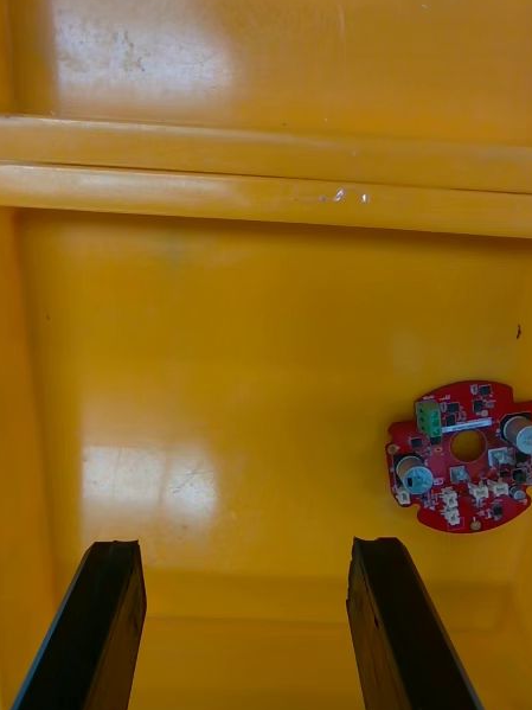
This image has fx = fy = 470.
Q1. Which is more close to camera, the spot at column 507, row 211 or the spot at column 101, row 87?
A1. the spot at column 507, row 211

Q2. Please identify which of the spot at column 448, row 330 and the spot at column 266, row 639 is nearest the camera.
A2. the spot at column 448, row 330

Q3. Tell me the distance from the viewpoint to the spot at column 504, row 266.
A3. 238 millimetres

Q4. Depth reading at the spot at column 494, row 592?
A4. 319 millimetres

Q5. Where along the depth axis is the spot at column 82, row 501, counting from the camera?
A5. 283 millimetres

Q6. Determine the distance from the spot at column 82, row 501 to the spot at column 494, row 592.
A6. 275 millimetres

